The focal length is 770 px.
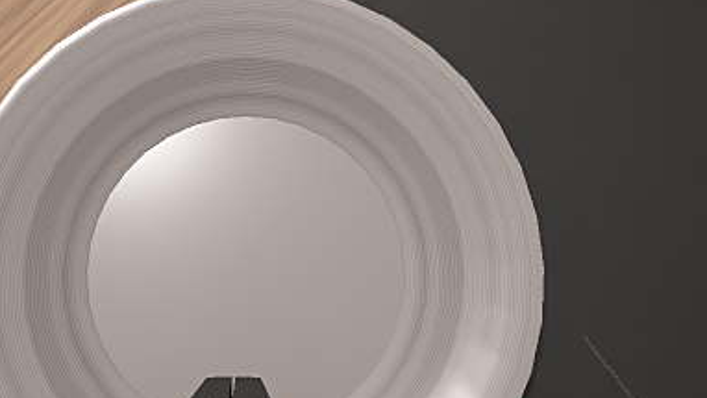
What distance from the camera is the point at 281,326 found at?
0.715ft

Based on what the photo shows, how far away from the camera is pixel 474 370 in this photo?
21.2cm

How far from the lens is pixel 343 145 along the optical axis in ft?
0.737

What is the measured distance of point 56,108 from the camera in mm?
205

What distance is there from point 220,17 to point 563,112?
0.349 ft

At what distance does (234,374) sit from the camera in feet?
0.705

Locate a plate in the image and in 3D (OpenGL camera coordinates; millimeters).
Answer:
(241, 250), at (-32, -15, -219)

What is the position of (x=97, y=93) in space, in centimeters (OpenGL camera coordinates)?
(-7.1, 2.9, -20.8)

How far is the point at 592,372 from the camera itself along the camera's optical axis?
0.760 ft

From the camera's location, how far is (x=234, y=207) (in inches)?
8.64

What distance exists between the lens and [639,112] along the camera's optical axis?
0.793 feet

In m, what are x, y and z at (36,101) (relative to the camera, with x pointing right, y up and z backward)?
(-0.086, 0.026, -0.202)
